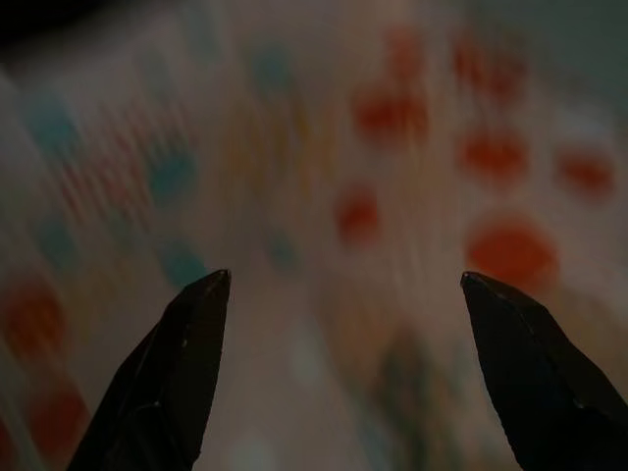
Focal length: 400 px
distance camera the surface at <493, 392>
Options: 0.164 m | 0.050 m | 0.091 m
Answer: 0.091 m
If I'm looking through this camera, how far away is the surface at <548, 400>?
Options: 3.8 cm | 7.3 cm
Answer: 7.3 cm
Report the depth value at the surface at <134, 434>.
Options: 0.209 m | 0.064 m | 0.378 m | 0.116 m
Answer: 0.064 m
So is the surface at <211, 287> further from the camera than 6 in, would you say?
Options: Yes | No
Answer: No
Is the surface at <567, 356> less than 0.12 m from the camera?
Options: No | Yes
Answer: Yes
